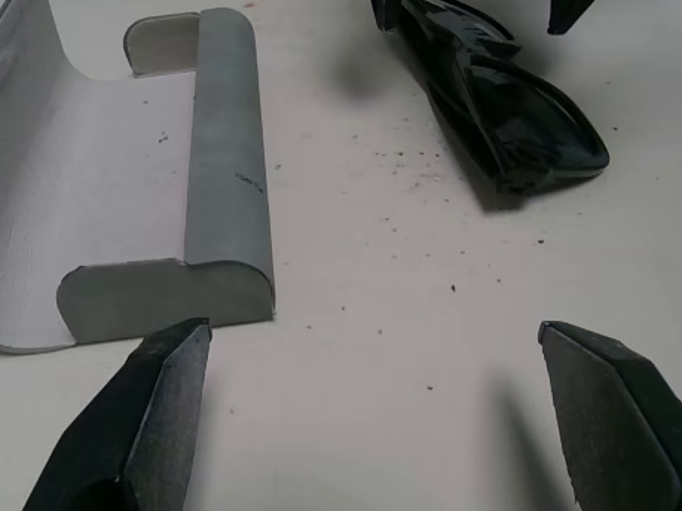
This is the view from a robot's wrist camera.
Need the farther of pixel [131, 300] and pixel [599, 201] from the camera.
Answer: Pixel [599, 201]
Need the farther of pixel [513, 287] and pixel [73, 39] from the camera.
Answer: Pixel [73, 39]
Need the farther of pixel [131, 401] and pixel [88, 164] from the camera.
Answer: Pixel [88, 164]
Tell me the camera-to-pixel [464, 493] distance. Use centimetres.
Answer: ~12 cm
